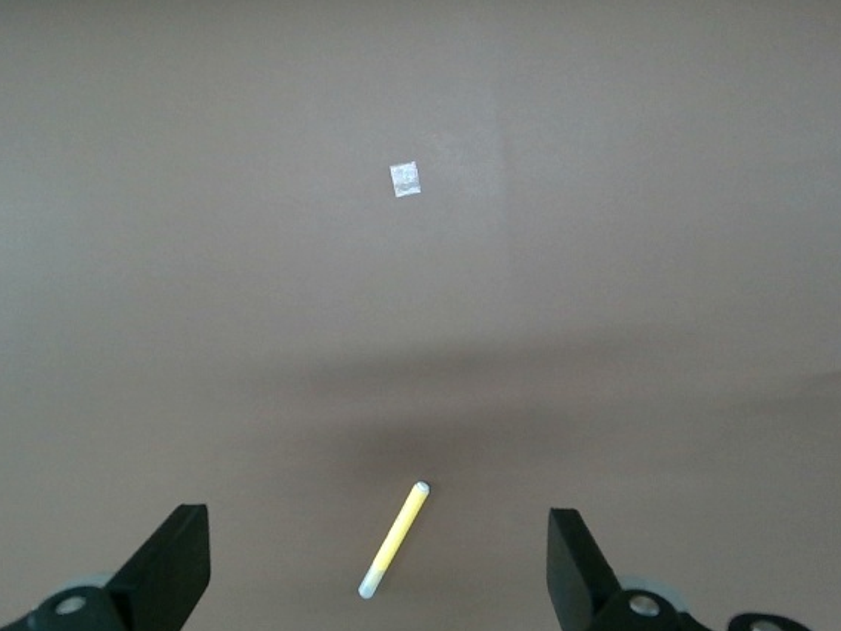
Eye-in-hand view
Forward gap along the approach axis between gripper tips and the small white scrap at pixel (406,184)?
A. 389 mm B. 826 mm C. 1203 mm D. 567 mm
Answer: A
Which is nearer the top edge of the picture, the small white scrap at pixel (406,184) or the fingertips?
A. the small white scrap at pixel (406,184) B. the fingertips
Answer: A
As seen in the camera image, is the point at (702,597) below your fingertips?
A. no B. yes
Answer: B
